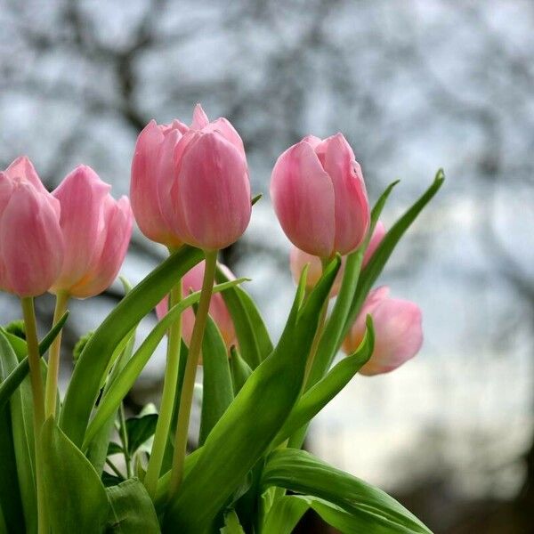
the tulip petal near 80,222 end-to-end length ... 53 millimeters
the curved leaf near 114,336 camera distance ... 607 millimeters
